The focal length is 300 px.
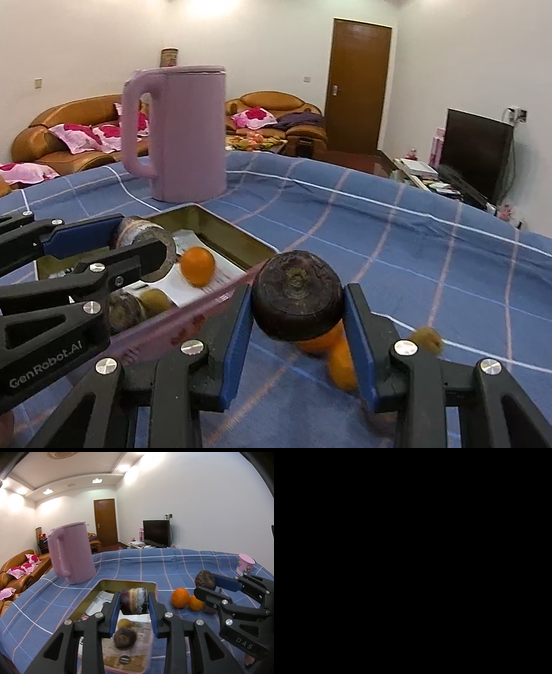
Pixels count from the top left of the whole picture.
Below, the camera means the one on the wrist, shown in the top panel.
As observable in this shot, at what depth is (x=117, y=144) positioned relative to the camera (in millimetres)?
2221

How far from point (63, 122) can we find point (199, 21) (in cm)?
283.1

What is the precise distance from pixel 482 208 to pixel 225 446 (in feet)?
5.250

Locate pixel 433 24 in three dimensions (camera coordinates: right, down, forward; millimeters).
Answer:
(1584, -2055, 2180)

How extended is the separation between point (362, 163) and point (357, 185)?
3663 mm

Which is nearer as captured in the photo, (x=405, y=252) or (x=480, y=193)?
(x=405, y=252)

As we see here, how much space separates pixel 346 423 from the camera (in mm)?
155

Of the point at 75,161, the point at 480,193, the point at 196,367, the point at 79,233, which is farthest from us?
the point at 75,161

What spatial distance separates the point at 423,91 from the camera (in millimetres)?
2569

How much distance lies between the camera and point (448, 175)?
174.4cm

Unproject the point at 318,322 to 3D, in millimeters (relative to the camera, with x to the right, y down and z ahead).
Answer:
(16, 37, 106)

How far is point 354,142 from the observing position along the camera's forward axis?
424.2 centimetres

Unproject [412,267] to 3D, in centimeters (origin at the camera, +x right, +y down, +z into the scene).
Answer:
(16.1, 5.2, 31.9)

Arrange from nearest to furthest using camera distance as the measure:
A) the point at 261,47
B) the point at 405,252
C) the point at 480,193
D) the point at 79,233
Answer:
the point at 79,233
the point at 405,252
the point at 480,193
the point at 261,47

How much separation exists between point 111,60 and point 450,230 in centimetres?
386.3

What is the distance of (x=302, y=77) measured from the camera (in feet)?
12.777

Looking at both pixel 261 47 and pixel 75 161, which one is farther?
pixel 261 47

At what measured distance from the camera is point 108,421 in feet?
0.157

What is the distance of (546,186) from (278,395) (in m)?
1.513

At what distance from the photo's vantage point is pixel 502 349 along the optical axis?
194 mm

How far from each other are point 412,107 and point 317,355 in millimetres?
3476

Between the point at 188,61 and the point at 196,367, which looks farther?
the point at 188,61

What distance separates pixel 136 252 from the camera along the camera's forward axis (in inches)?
5.44
